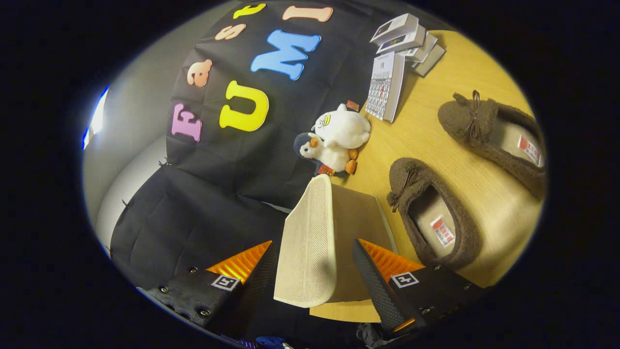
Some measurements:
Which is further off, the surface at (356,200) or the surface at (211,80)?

The surface at (211,80)

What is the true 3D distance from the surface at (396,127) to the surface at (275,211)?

96.8 cm

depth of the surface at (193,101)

69.6 cm

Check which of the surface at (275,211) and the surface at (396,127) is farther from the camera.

The surface at (275,211)

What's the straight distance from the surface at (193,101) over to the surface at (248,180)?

78.7 cm

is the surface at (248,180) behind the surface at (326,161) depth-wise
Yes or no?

Yes

